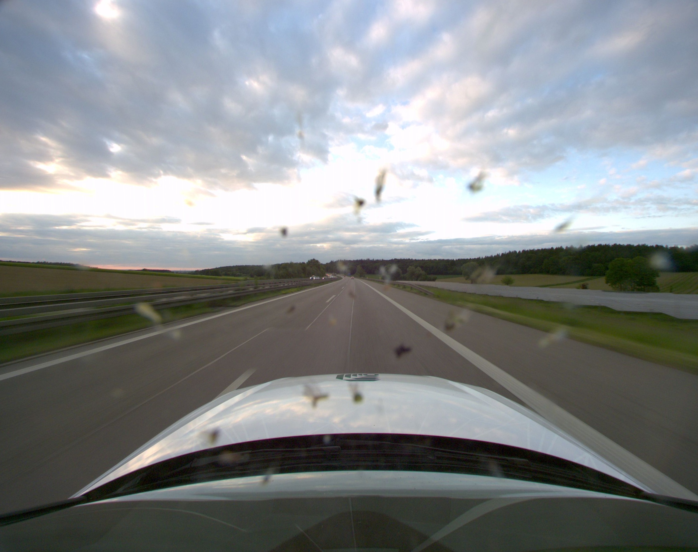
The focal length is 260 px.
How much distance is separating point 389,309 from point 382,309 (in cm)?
38

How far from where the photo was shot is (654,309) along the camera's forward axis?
4894 cm

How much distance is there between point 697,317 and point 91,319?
6757cm

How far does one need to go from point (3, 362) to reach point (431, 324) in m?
9.40

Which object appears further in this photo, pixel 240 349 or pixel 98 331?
pixel 98 331

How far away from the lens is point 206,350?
18.3 ft

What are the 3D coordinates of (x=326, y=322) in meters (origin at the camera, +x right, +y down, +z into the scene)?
(-0.90, 1.56, 8.63)

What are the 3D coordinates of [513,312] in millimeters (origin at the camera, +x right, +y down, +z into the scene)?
(6419, 1493, 10492)

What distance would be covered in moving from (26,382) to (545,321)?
461 inches

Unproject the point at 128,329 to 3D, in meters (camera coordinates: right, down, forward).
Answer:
(-6.70, 1.62, 7.77)

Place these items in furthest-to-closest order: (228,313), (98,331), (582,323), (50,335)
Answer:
(228,313)
(582,323)
(98,331)
(50,335)

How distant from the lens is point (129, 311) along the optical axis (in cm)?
862

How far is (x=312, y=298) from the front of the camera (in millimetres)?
18533

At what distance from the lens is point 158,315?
9954 mm

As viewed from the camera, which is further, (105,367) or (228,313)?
(228,313)

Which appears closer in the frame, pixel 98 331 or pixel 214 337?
pixel 214 337

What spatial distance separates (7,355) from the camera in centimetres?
519

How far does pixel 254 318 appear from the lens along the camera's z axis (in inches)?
390

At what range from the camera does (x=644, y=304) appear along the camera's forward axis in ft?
145

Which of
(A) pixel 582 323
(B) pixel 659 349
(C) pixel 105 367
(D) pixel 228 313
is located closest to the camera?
(C) pixel 105 367

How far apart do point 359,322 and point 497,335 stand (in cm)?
396

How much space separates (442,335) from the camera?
6.53 m

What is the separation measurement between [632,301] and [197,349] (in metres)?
76.4
